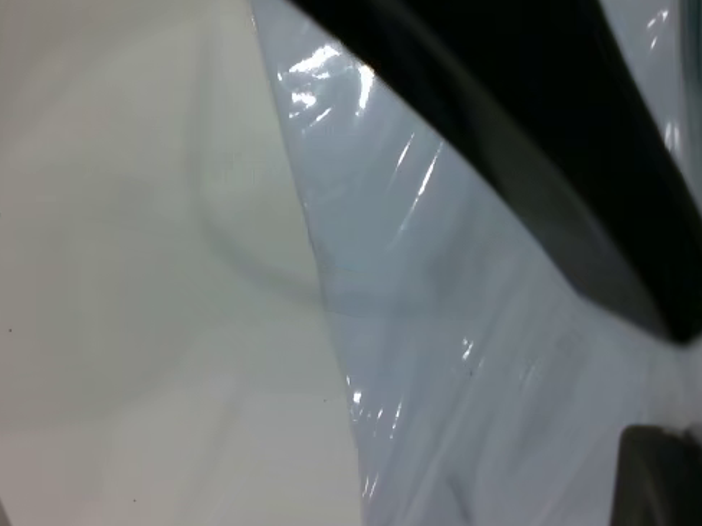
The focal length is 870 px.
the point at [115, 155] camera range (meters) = 0.37
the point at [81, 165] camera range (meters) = 0.38
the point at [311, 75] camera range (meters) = 0.35
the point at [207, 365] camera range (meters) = 0.34
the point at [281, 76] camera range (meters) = 0.35
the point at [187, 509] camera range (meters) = 0.33
